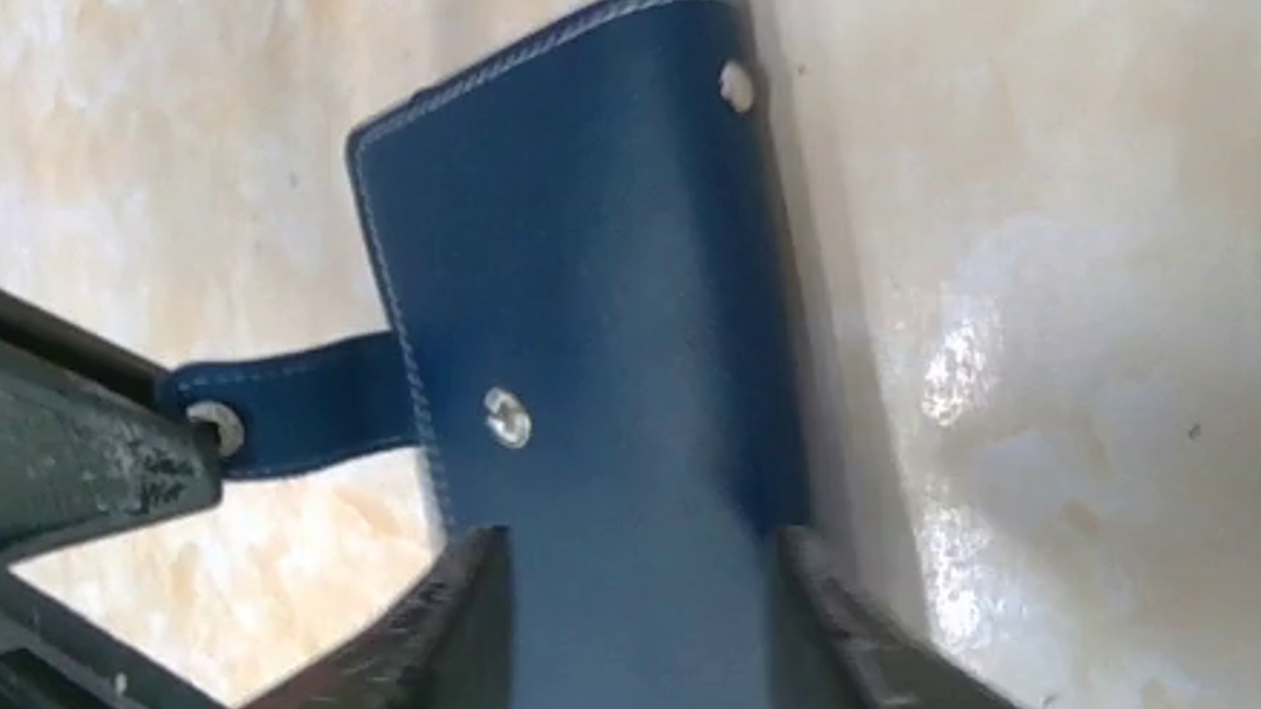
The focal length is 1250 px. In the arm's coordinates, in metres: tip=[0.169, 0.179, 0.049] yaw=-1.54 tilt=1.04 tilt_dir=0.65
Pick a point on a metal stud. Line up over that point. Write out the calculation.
Metal stud: at (506, 417)
Going straight down, the gripper lands at: (826, 505)
Error right in the picture: about -0.048 m
Error up in the picture: about 0.009 m
Picture right, in the arm's axes = (cos(yaw), sin(yaw)) = (cos(-1.54), sin(-1.54)) = (0.031, -1.000)
Picture up, in the arm's axes = (-sin(yaw), cos(yaw)) = (1.000, 0.031)
Move = error right * picture right + error up * picture up = -0.048 * (0.031, -1.000) + 0.009 * (1.000, 0.031) = (0.008, 0.048) m
Goal = tip + move = (0.169, 0.179) + (0.008, 0.048) = (0.177, 0.227) m
Distance to move = sqrt(0.008^2 + 0.048^2) = 0.049 m
Lined up already (within 0.02 m)? 0.049 >= 0.02, so no
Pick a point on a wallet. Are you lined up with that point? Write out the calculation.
Wallet: at (575, 374)
Going straight down, the gripper lands at: (826, 505)
Error right in the picture: about -0.032 m
Error up in the picture: about 0.018 m
Picture right, in the arm's axes = (cos(yaw), sin(yaw)) = (cos(-1.54), sin(-1.54)) = (0.031, -1.000)
Picture up, in the arm's axes = (-sin(yaw), cos(yaw)) = (1.000, 0.031)
Move = error right * picture right + error up * picture up = -0.032 * (0.031, -1.000) + 0.018 * (1.000, 0.031) = (0.017, 0.033) m
Goal = tip + move = (0.169, 0.179) + (0.017, 0.033) = (0.186, 0.212) m
Distance to move = sqrt(0.017^2 + 0.033^2) = 0.037 m
Lined up (within 0.02 m)? 0.037 >= 0.02, so no
